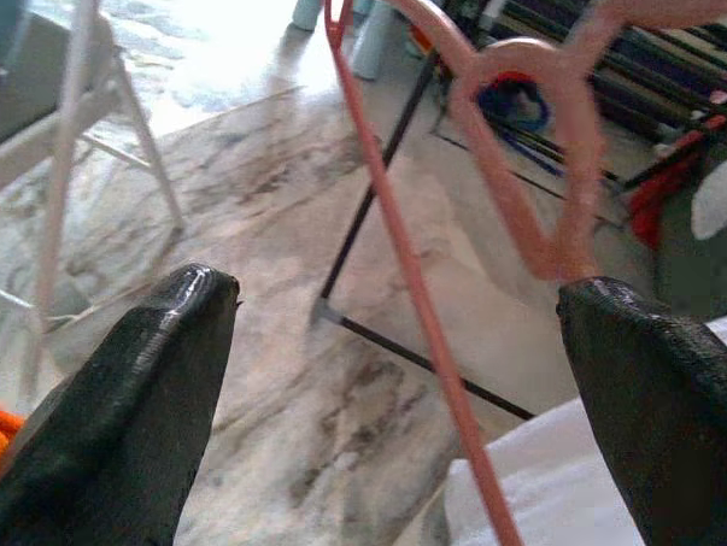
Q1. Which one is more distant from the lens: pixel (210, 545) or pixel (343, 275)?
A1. Pixel (343, 275)

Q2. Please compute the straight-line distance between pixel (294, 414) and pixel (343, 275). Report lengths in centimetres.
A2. 28.4 centimetres

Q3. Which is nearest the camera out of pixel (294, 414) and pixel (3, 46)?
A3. Pixel (3, 46)

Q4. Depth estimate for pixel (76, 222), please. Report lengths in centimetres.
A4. 86.1 centimetres

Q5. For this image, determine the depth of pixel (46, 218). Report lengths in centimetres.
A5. 54.7 centimetres

